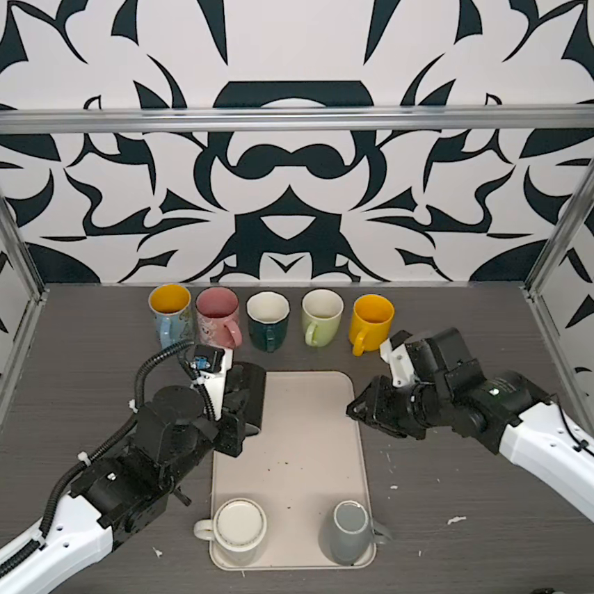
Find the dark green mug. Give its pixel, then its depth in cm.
(267, 313), 108.9 cm
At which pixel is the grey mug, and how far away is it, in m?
(353, 531), 0.776 m
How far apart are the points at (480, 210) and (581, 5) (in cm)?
39.5
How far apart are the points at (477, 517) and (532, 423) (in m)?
0.427
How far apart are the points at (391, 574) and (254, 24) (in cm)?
90.3
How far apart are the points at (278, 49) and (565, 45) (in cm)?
47.7
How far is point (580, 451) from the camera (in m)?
0.499
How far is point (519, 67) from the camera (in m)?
0.901
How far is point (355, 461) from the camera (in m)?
0.951
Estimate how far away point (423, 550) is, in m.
0.854
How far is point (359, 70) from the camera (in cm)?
90.0
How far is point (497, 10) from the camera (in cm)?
82.9
